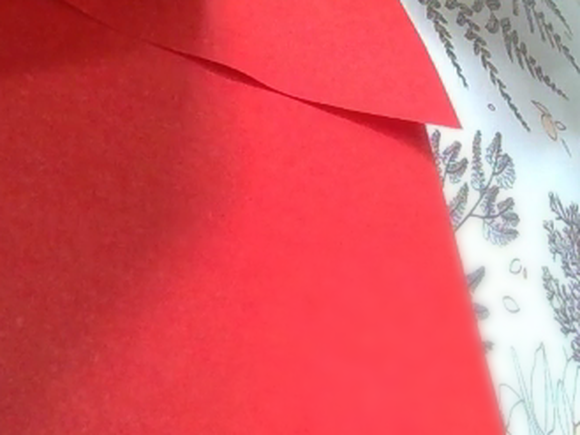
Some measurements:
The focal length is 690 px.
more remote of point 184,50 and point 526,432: point 526,432
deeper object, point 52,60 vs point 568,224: point 568,224
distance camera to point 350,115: 10.7 centimetres
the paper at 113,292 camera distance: 6.3 centimetres
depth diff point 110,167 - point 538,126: -10.8 centimetres
